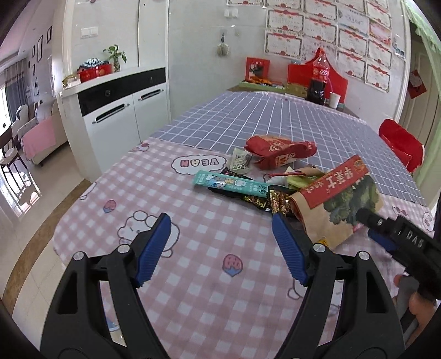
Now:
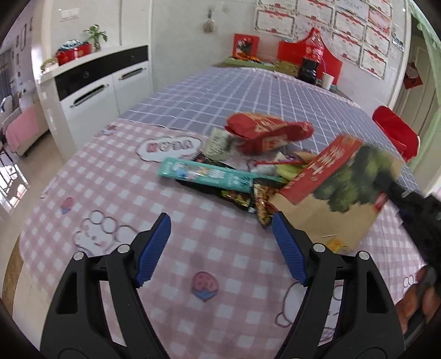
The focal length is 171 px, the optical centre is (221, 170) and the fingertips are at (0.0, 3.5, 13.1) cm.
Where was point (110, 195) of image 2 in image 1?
[151, 199]
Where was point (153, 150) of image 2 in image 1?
[186, 165]
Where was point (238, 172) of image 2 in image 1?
[257, 182]
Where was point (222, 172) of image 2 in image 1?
[244, 182]
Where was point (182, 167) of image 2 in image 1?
[213, 177]
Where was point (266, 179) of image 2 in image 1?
[278, 186]
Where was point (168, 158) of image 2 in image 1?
[200, 171]
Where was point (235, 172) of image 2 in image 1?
[254, 182]
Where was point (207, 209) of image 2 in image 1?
[233, 209]
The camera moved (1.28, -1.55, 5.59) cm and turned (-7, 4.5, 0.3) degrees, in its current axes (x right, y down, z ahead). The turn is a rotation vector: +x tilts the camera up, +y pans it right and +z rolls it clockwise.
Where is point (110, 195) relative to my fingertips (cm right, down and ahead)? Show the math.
In image 1: (151, 199)
Lens distortion: too large to triangulate
Depth: about 16.8 cm
Right of the camera: about -13.2 cm
Down from the camera: about 3.0 cm
Offset = (right, down, depth) - fingertips = (-13.2, 3.0, 16.8) - (0.0, 3.5, 13.1) = (-13.2, -0.5, 3.7) cm
If I closed now, would that point be between the fingertips? no
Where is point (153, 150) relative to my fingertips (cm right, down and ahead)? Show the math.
In image 1: (186, 165)
Lens distortion: too large to triangulate
Depth: about 23.2 cm
Right of the camera: about -9.9 cm
Down from the camera: about -2.9 cm
Offset = (right, down, depth) - fingertips = (-9.9, -2.9, 23.2) - (0.0, 3.5, 13.1) = (-9.9, -6.4, 10.1) cm
If I closed now, would that point be between the fingertips? no
